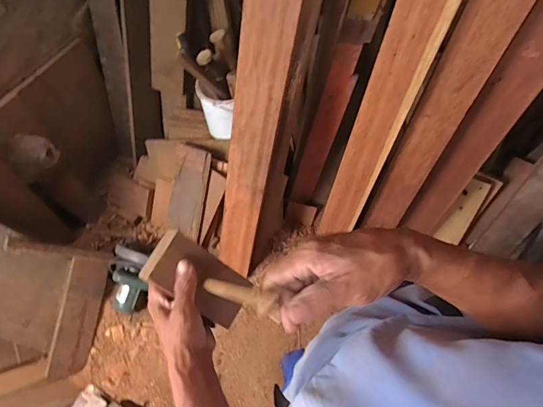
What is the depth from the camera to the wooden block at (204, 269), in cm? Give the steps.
Opposite edges: (151, 252), (240, 309)
Actual span parallel to the image plane ≈ 12.8 cm
Span in the image = √((240 - 151)² + (309 - 252)²) = 106 px
Focal length ≈ 400 px
Distance = focal length × actual span / span in the image = 400 × 12.8 / 106 = 48.3 cm
